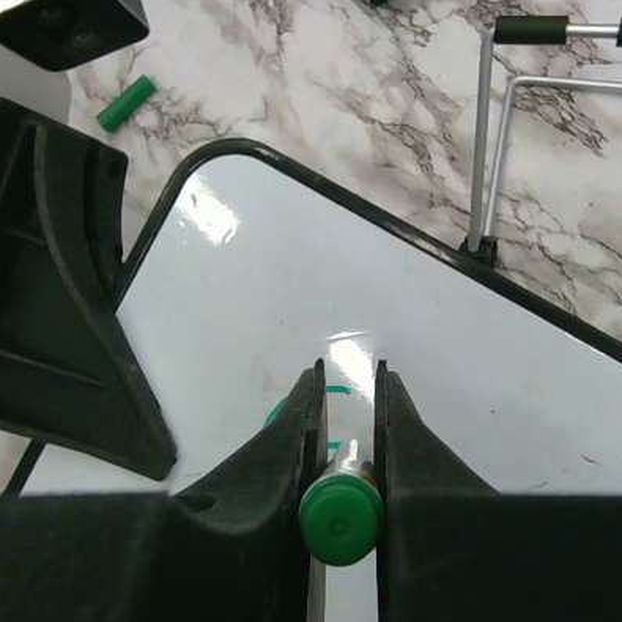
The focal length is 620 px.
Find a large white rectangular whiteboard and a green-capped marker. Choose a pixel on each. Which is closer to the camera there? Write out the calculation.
Large white rectangular whiteboard: pixel (270, 270), depth: about 20.5 cm
Green-capped marker: pixel (122, 107), depth: about 38.2 cm
Depths: 20.5 < 38.2
Answer: large white rectangular whiteboard
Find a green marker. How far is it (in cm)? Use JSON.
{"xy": [342, 504], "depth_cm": 7.9}
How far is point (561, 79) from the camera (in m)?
0.338
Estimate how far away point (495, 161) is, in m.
0.330
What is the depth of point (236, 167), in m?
0.206
